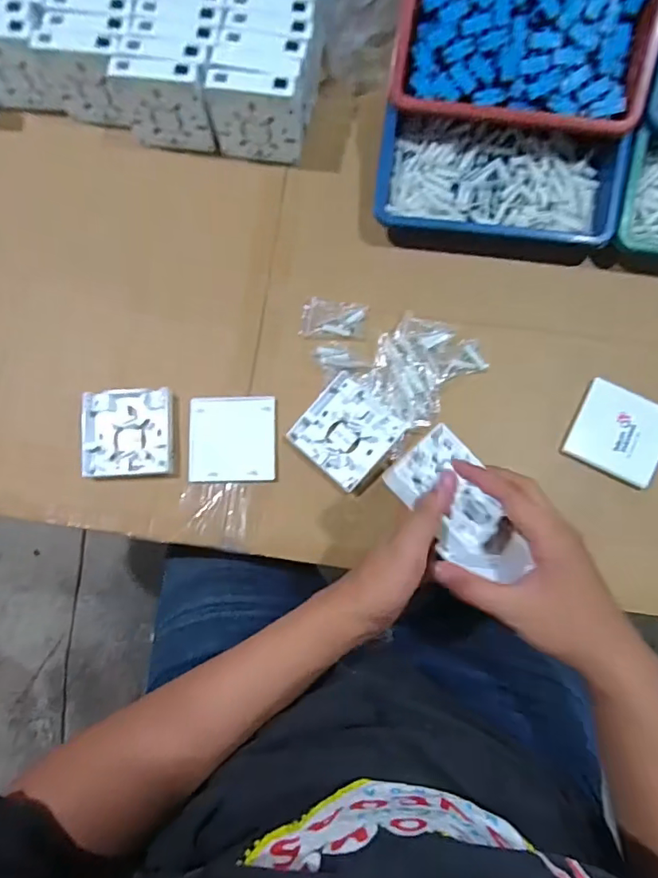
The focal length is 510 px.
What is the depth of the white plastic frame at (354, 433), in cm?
50.5
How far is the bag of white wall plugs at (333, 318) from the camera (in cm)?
52.7
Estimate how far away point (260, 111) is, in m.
0.506
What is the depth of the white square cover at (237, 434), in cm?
51.3
